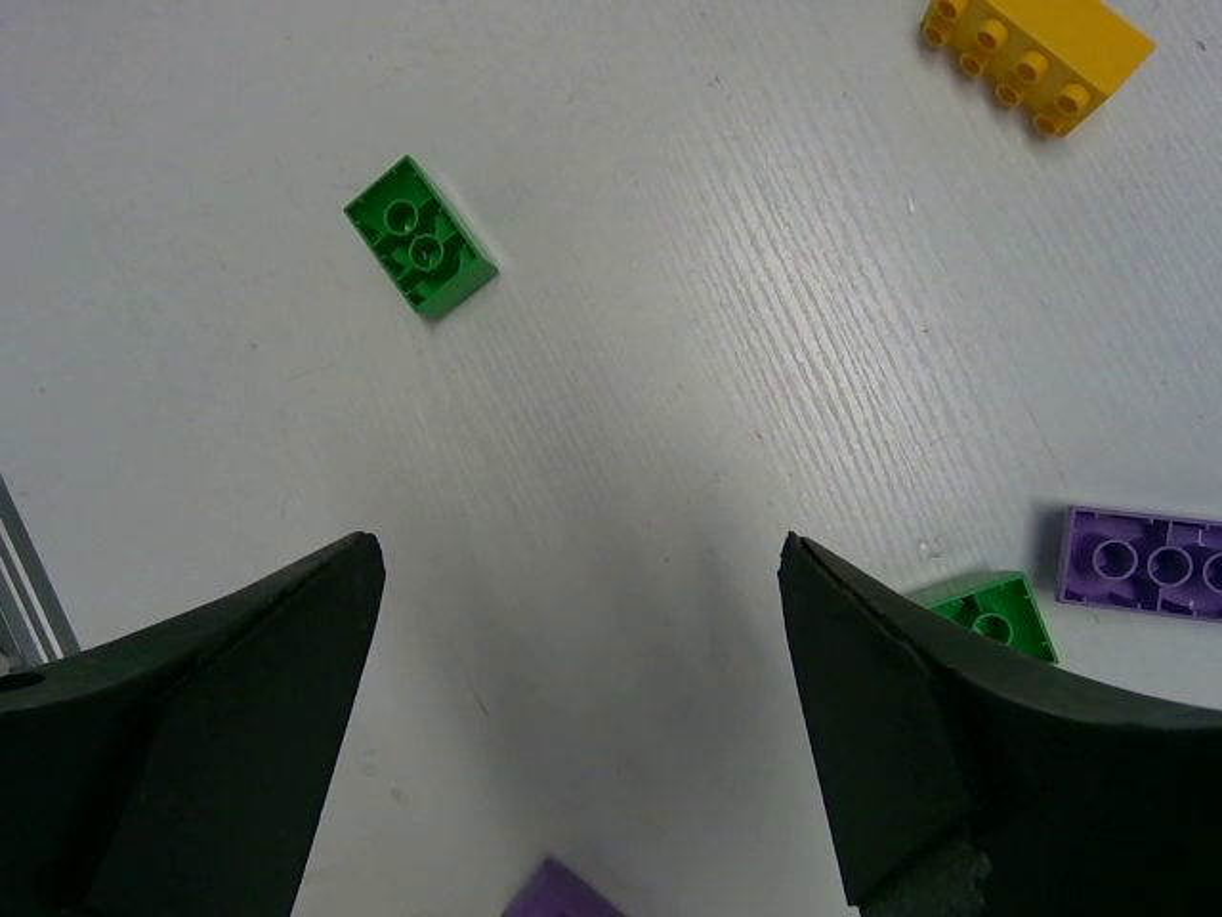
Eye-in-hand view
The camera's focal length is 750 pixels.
**I need the width of the green brick at [405, 220].
A) 13.3 cm
B) 1.6 cm
C) 3.2 cm
D) 6.5 cm**
C

**What is the length of the green brick at [405, 220] at its widest or tallest, whichever is longer?
A) 2.0 cm
B) 5.2 cm
C) 3.2 cm**
B

**Tell me: the green brick at [405, 220] or the yellow lego at [1054, 56], which is nearer the camera?
A) the green brick
B) the yellow lego**
B

